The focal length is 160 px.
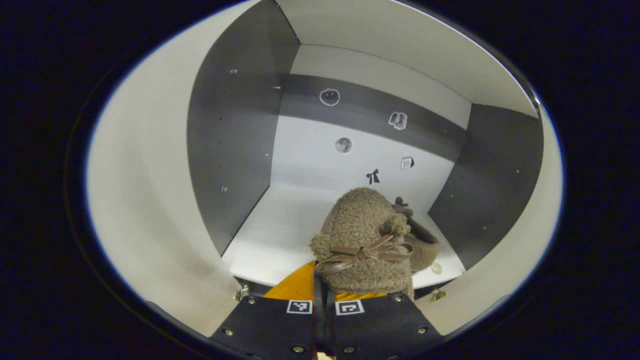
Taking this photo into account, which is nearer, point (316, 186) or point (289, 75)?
point (289, 75)

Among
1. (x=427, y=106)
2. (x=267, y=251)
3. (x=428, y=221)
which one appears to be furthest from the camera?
(x=428, y=221)

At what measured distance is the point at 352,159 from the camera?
1.214 ft

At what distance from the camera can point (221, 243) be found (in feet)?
0.633

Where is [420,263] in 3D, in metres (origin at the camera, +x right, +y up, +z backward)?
(0.159, -0.147, -0.185)

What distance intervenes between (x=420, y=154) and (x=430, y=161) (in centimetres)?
4.3

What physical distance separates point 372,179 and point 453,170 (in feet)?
0.826

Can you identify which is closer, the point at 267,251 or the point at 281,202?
the point at 267,251

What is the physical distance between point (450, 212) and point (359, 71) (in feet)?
1.491

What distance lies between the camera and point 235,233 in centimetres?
24.1

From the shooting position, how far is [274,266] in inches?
7.88

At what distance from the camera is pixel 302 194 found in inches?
15.67

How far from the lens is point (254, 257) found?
0.209m

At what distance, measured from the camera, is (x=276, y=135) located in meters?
0.352

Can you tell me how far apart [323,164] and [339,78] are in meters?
0.236

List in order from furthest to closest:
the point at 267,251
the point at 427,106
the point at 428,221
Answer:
the point at 428,221 → the point at 427,106 → the point at 267,251

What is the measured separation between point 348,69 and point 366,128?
0.532ft

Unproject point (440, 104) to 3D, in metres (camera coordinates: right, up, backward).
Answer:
(0.302, 0.220, -0.267)

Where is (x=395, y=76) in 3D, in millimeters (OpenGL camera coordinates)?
(169, 270, -255)

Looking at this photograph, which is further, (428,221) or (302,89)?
(428,221)

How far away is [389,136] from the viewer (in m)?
0.334

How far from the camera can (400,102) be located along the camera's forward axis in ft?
0.949

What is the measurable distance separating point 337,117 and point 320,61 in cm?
16.2
